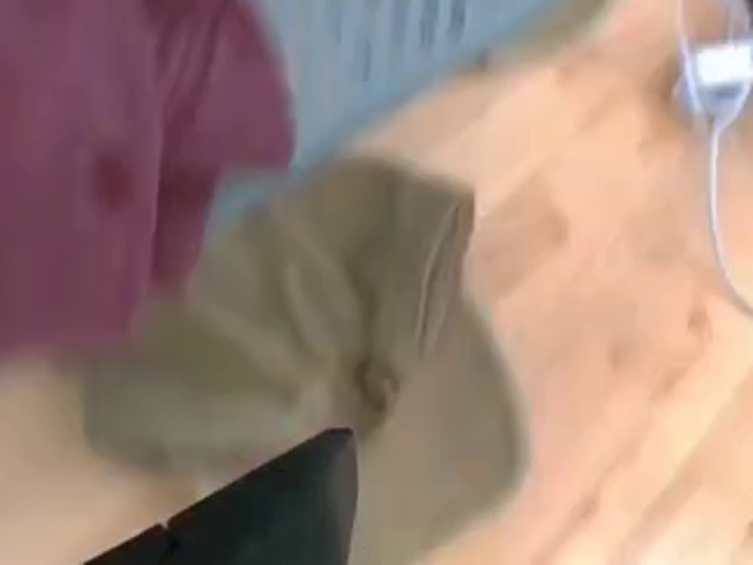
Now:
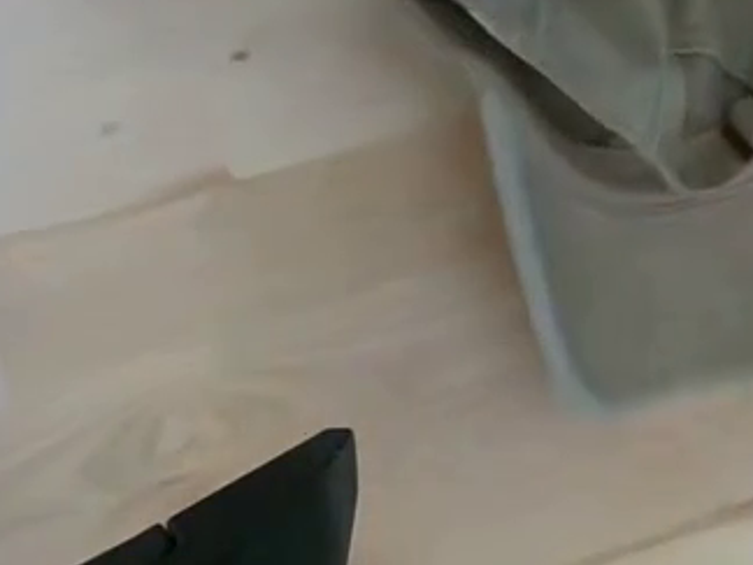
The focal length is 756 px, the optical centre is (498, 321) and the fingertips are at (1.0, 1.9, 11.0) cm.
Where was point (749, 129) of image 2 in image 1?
[377, 389]
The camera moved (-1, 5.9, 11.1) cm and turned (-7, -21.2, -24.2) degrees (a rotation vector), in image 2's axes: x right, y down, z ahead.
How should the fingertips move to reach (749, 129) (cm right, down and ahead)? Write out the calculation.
Same point in image 1: (377, 389)
Lens distortion: small
With the camera's turn undone = (377, 389) rotated by (7, 21.2, 24.2) degrees = (654, 302)
Shift in y = 302 - 129 = 173 px
Pixels from centre = 302 - 321 = -19 px
Depth = (focal length × move down - pixels from centre × move ahead) / shift = (756 × 5.9 - (-19) × 11.1) / 173 = (4460.4 - (-210.9)) / 173 = 4671.3 / 173 = 27.0 cm
Right of the camera = (x - centre x) × depth / focal length = (749 - 498) × 27.0 / 756 = 9.0 cm
Down from the camera = (y - centre y) × depth / focal length = (129 - 321) × 27.0 / 756 = -6.9 cm
From the fingertips = (right, down, depth) - fingertips = (9.0, -6.9, 27.0) - (1.0, 1.9, 11.0) = (8.0, -8.8, 16.0) cm
Between the fingers? no
